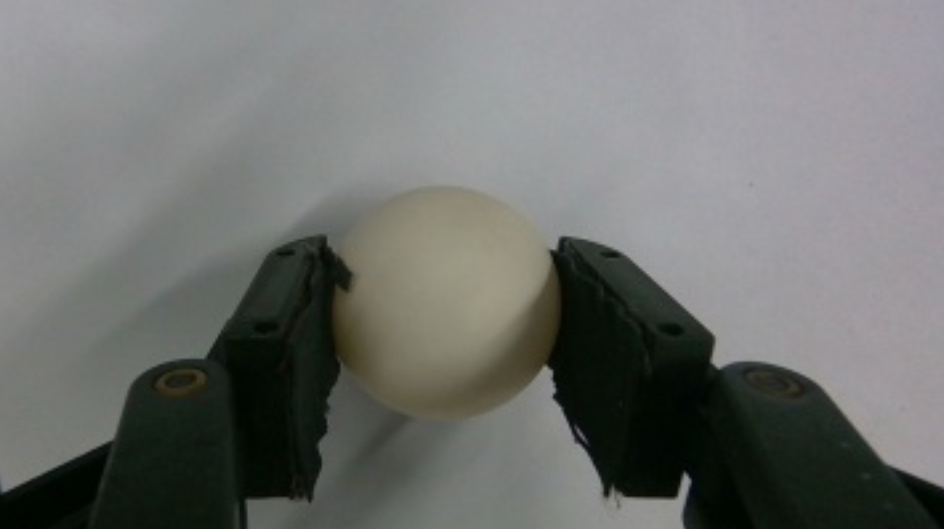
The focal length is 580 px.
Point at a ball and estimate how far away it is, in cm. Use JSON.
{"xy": [448, 304], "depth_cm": 7.4}
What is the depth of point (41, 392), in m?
0.120
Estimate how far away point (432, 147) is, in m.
0.128
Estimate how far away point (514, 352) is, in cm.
8.2
